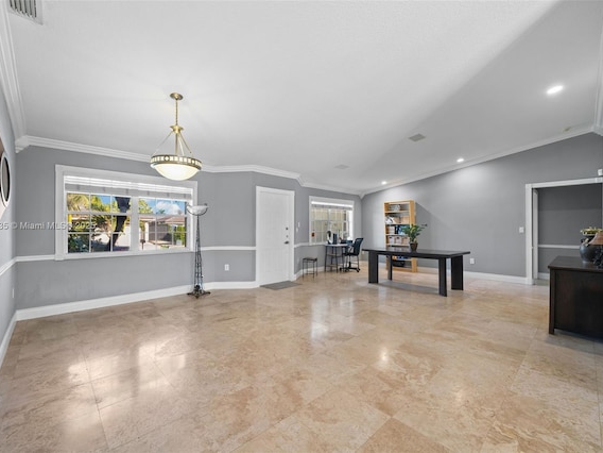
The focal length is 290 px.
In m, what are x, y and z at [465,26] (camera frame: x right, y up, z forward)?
(1.49, 1.81, 2.65)

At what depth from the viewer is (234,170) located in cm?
572

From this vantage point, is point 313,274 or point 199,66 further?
point 313,274

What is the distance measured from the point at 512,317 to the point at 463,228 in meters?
3.57

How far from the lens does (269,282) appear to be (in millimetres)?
6108

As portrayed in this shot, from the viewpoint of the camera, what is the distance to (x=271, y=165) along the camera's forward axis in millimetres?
5836

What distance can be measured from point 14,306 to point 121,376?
255cm

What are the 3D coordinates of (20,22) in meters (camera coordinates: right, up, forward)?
(-2.08, 1.50, 2.14)

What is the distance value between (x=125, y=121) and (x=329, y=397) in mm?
3861

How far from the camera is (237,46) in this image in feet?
8.31

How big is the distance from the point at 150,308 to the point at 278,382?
292 centimetres

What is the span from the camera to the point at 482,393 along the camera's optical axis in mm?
2124

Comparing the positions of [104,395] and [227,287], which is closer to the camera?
[104,395]

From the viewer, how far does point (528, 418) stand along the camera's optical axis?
1858mm

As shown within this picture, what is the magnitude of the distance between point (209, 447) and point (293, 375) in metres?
0.90

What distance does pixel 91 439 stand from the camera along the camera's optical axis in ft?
5.47

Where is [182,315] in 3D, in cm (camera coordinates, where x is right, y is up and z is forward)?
(-166, -123, 402)

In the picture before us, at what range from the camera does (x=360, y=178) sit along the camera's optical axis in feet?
25.2

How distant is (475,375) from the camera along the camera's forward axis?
7.82 ft

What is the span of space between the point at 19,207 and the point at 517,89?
6.71 m

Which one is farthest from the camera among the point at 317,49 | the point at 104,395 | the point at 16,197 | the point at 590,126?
the point at 590,126

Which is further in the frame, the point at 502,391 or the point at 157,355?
the point at 157,355

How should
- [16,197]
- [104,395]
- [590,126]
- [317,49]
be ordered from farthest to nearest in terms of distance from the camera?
[590,126] → [16,197] → [317,49] → [104,395]
